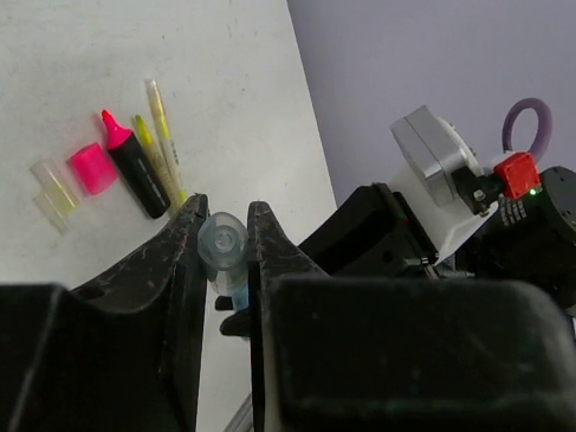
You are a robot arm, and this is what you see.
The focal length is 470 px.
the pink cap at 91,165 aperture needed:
2.6 centimeters.
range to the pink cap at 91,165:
32.9 centimeters.
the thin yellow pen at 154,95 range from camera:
40.9 centimeters.
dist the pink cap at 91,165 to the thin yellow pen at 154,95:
10.4 centimeters.
